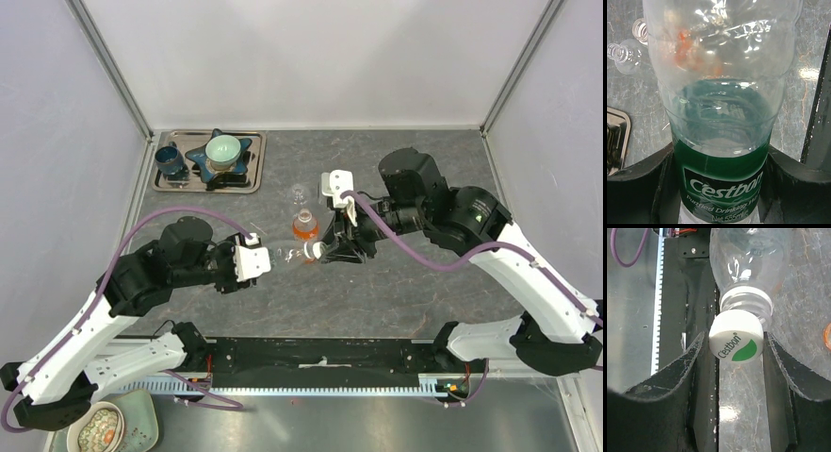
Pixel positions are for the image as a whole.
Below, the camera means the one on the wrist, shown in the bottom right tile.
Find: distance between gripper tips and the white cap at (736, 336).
About 0.017 metres.

